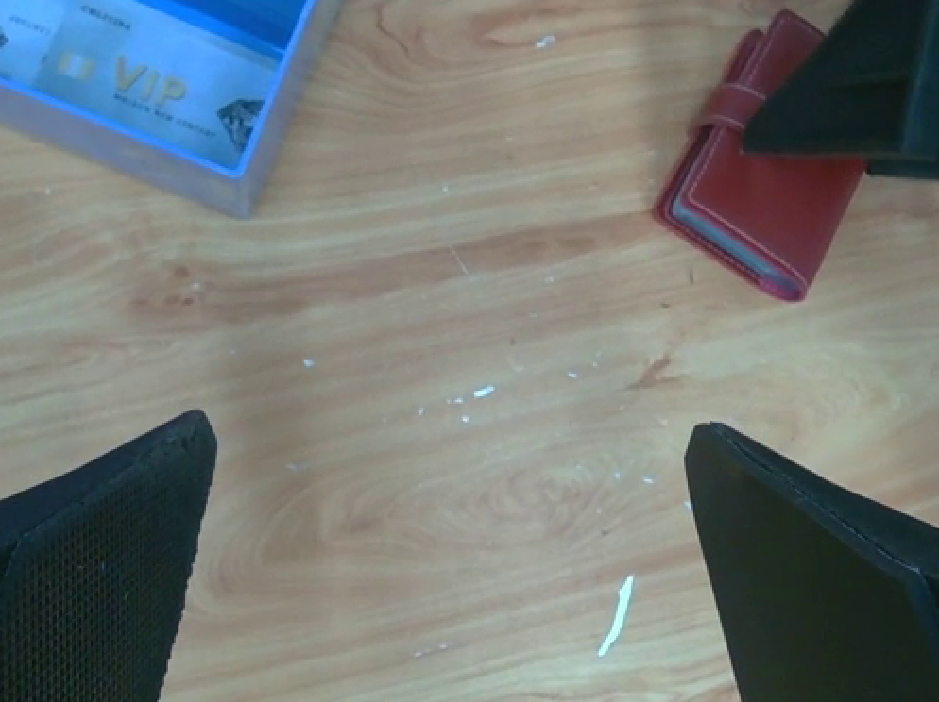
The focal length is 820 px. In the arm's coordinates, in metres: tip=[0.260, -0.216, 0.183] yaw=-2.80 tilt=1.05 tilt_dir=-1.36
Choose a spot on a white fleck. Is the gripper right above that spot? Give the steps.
White fleck: at (626, 589)
Spot straight below the gripper: (356, 455)
Error right in the picture ≈ 0.112 m
Error up in the picture ≈ -0.052 m
Picture right, in the arm's axes = (cos(yaw), sin(yaw)) = (cos(-2.80), sin(-2.80)) = (-0.942, -0.335)
Picture up, in the arm's axes = (-sin(yaw), cos(yaw)) = (0.335, -0.942)
Move = error right · picture right + error up · picture up = 0.112 · (-0.942, -0.335) + (-0.052) · (0.335, -0.942) = (-0.123, 0.011) m
Goal = tip + move = (0.260, -0.216) + (-0.123, 0.011) = (0.137, -0.205) m
Distance to move = √((-0.123)² + 0.011²) = 0.123 m
Lined up (within 0.02 m)? 0.123 ≥ 0.02, so no
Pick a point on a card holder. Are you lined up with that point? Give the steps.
Card holder: at (754, 206)
Spot straight below the gripper: (356, 455)
Error right in the picture ≈ 0.155 m
Error up in the picture ≈ 0.105 m
Picture right, in the arm's axes = (cos(yaw), sin(yaw)) = (cos(-2.80), sin(-2.80)) = (-0.942, -0.335)
Picture up, in the arm's axes = (-sin(yaw), cos(yaw)) = (0.335, -0.942)
Move = error right · picture right + error up · picture up = 0.155 · (-0.942, -0.335) + 0.105 · (0.335, -0.942) = (-0.111, -0.151) m
Goal = tip + move = (0.260, -0.216) + (-0.111, -0.151) = (0.149, -0.367) m
Distance to move = √((-0.111)² + (-0.151)²) = 0.187 m
Lined up (within 0.02 m)? 0.187 ≥ 0.02, so no
